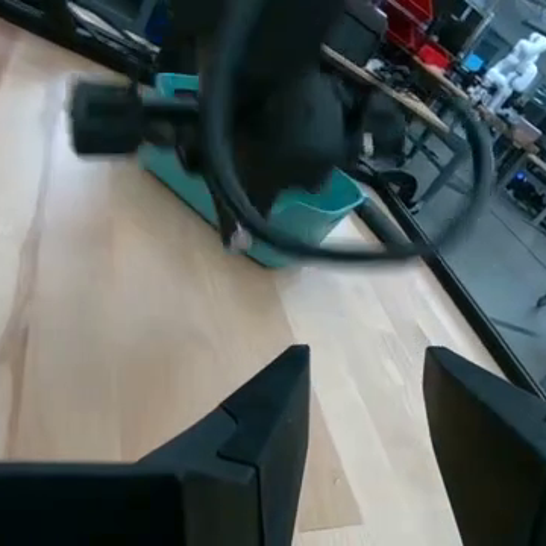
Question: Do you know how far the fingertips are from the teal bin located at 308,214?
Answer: 311 millimeters

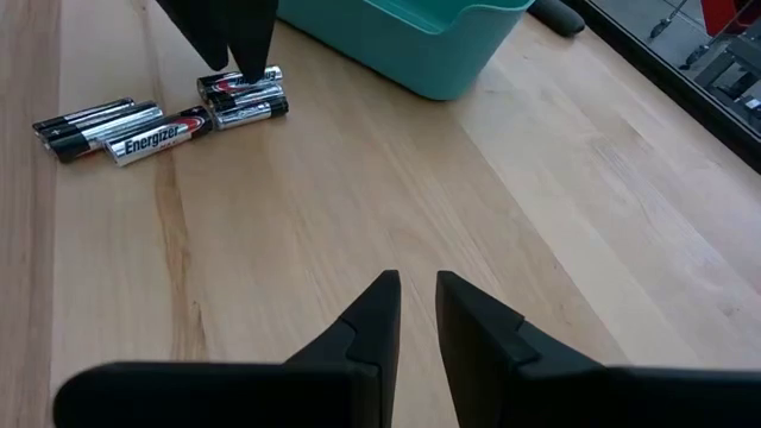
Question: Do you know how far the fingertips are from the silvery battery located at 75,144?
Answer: 171 millimeters

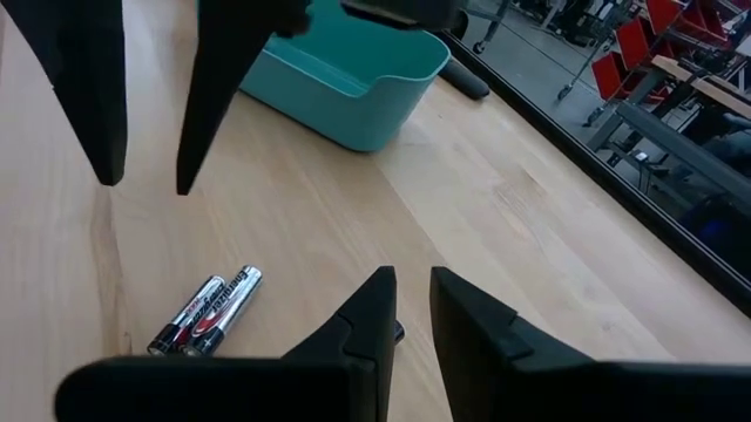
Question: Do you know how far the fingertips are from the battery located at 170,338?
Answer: 119 millimeters

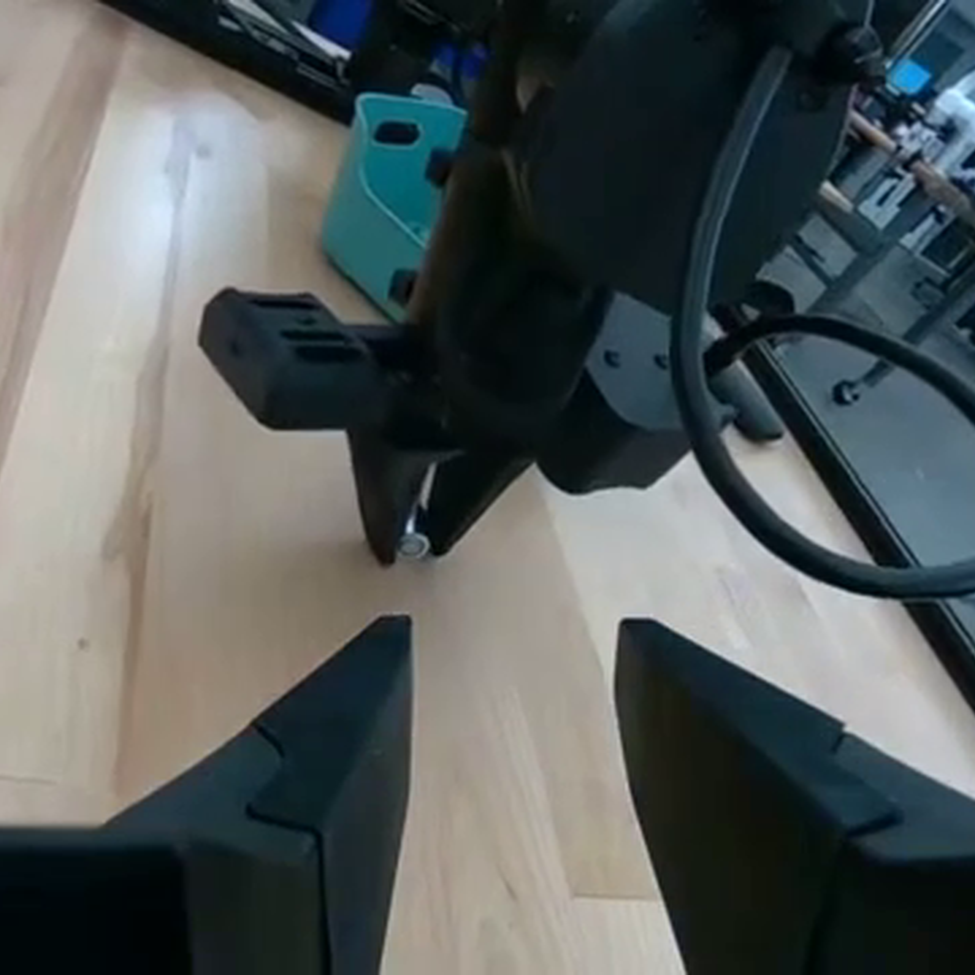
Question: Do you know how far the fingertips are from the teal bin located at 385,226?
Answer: 378 millimeters

